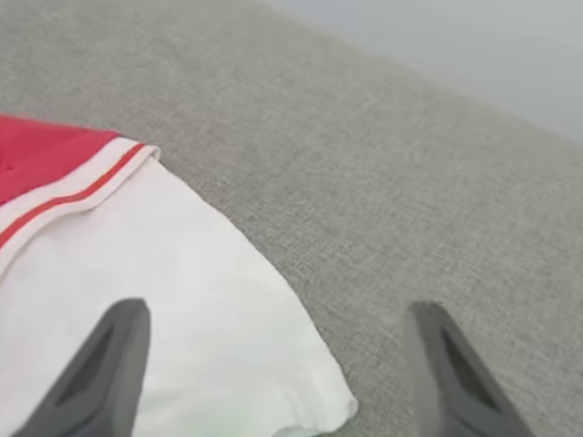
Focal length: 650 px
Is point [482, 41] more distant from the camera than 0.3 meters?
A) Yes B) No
A

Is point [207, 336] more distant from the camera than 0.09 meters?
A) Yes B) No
A

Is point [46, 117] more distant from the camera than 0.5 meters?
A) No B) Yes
A

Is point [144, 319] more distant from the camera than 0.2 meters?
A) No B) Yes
A

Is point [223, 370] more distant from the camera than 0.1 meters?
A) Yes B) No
A

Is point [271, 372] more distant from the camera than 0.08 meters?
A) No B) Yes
B

